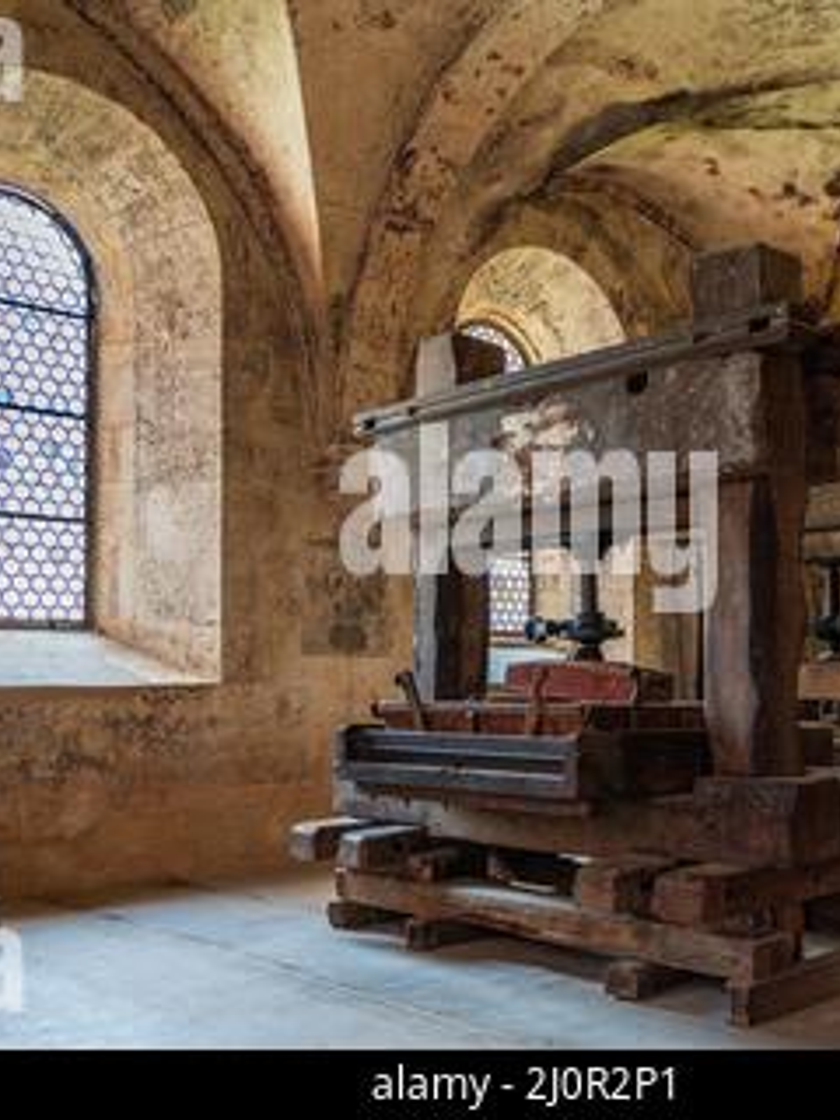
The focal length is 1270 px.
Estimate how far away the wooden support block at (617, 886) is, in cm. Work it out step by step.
Edges: (576, 868), (672, 868)
Physical size ≈ 35.9 cm
Size in the image = 672 - 576 = 96 px
Distance from the camera = focal length × physical size / size in the image = 1270 × 35.9 / 96 = 474.9 cm
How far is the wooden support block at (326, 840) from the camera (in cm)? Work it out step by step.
Edges: (287, 835), (372, 823)
Physical size ≈ 40.8 cm
Size in the image = √((372 - 287)² + (835 - 823)²) = 86 px
Distance from the camera = focal length × physical size / size in the image = 1270 × 40.8 / 86 = 602.5 cm
